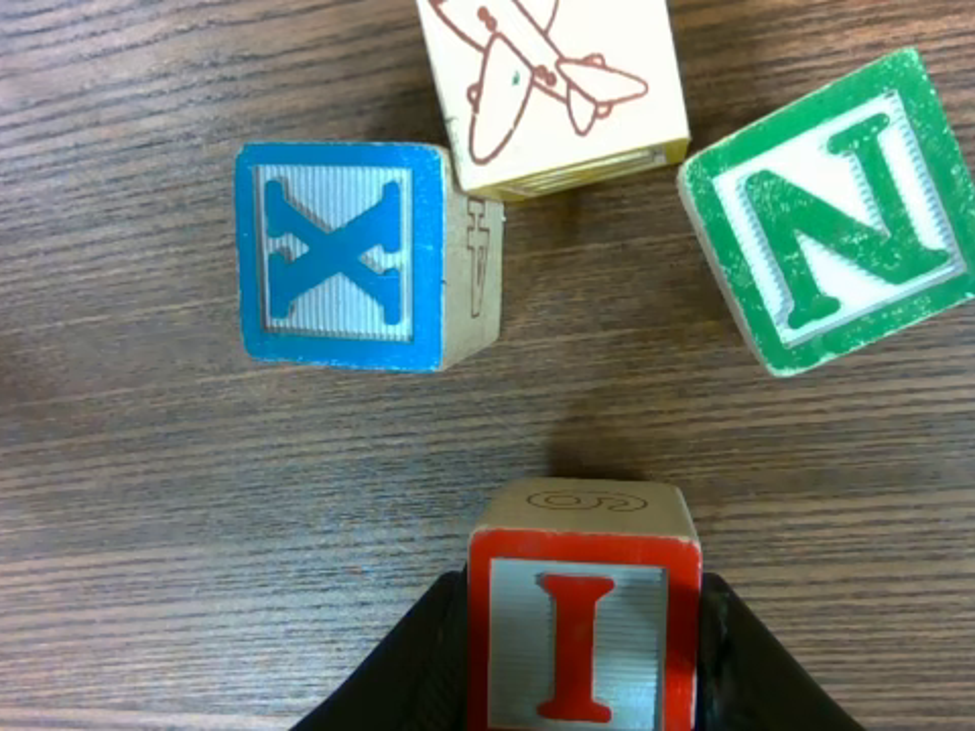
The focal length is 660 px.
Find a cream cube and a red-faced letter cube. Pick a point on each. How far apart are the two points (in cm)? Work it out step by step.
Cream cube: at (547, 94), depth: about 8.0 cm
Red-faced letter cube: at (581, 640), depth: about 8.3 cm
Offset in the image plane: about 6.8 cm
Depth offset = 8.3 - 8.0 = 0.3 cm
Distance = sqrt(offset in the image plane^2 + depth offset^2) = sqrt(6.8^2 + 0.3^2) = 6.8 cm
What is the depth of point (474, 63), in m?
0.080
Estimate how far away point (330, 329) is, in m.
0.089
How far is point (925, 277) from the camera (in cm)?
7.7
